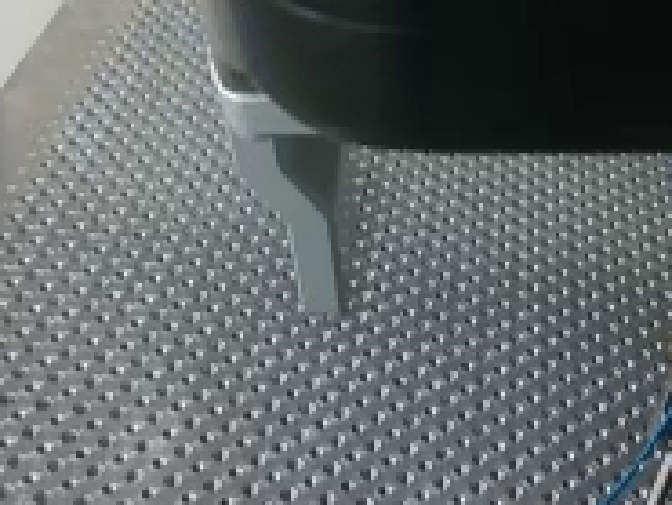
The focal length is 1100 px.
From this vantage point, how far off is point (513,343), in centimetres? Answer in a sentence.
From the lens, point (513,343) is about 68.3 centimetres away.
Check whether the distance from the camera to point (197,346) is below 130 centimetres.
Yes
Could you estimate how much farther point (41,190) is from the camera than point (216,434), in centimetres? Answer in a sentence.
The depth of point (41,190) minus the depth of point (216,434) comes out to 15.3 centimetres.
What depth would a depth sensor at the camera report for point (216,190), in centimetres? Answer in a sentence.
The camera sees point (216,190) at a depth of 78.1 centimetres.
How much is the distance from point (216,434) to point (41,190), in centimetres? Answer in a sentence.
The direct distance between point (216,434) and point (41,190) works out to 24.6 centimetres.
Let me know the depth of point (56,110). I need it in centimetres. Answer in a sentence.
Point (56,110) is at a depth of 84.3 centimetres.
